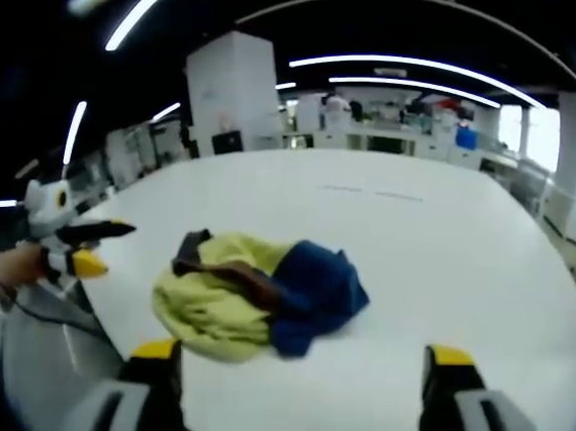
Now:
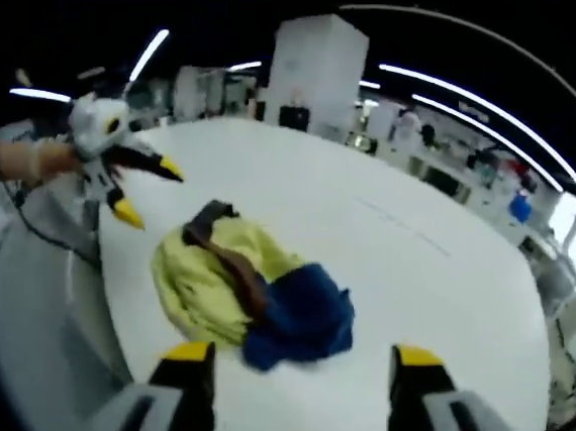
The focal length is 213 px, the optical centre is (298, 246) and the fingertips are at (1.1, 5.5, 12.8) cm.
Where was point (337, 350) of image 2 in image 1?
[358, 307]
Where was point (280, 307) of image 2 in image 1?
[289, 289]
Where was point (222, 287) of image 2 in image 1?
[229, 296]
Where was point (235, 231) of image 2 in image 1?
[220, 246]
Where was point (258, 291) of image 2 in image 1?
[264, 282]
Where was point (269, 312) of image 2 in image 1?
[281, 297]
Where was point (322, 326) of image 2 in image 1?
[334, 289]
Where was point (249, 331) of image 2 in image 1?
[270, 324]
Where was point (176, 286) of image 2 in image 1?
[184, 316]
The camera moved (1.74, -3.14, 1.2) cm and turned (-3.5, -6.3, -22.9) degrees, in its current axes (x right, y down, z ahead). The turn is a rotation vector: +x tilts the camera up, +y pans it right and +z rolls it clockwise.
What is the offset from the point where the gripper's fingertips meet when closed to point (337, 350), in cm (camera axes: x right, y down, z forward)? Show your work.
In image 1: (358, 307)
Lens distortion: too large to triangulate
Depth ≈ 19.9 cm
Right of the camera ≈ 3.9 cm
Down from the camera ≈ 10.8 cm
From the fingertips = (right, down, depth) − fingertips = (3.9, 10.8, 19.9) − (1.1, 5.5, 12.8) = (2.8, 5.3, 7.1) cm
Would closing now pinch that exact spot? no
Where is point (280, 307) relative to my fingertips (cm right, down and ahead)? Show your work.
In image 1: (289, 289)
Lens distortion: too large to triangulate
Depth ≈ 20.4 cm
Right of the camera ≈ -1.8 cm
Down from the camera ≈ 6.0 cm
From the fingertips = (right, down, depth) − fingertips = (-1.8, 6.0, 20.4) − (1.1, 5.5, 12.8) = (-2.9, 0.5, 7.6) cm
Would closing now pinch that exact spot? no
